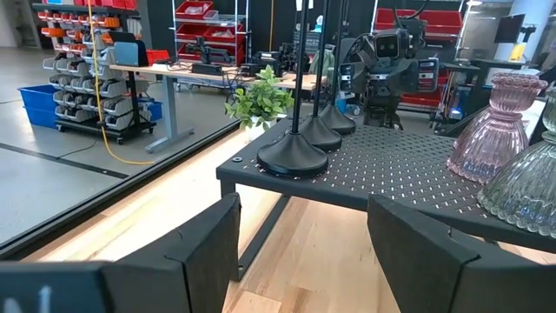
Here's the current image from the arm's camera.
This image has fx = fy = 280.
Is the black bases at [292, 156] on the gripper's line, within 1 centimetre?
A) No
B) Yes
A
left/right distance from the fingertips to the pink holder at [496, 130]
A) 18.6 centimetres right
B) 18.6 centimetres left
A
What's the approach-axis offset to the black bases at [292, 156] from the fingertips?
A) 28.5 centimetres
B) 13.8 centimetres
B
how far do I still have to push forward to be even with the pink holder at [496, 130]
A) 15.1 centimetres
B) 49.6 centimetres
C) 33.3 centimetres
D) 22.4 centimetres
A
